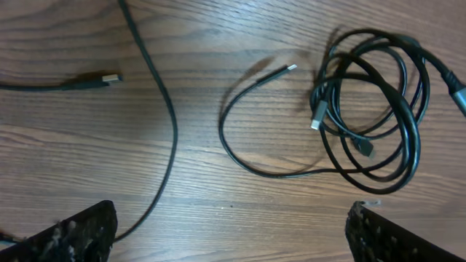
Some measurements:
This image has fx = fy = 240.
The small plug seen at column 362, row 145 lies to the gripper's right.
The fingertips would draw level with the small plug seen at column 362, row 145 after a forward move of 7 inches.
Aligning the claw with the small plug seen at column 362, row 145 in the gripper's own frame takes 6 inches right and 3 inches down.
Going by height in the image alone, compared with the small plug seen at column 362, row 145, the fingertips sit lower.
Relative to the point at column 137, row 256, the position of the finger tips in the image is higher.
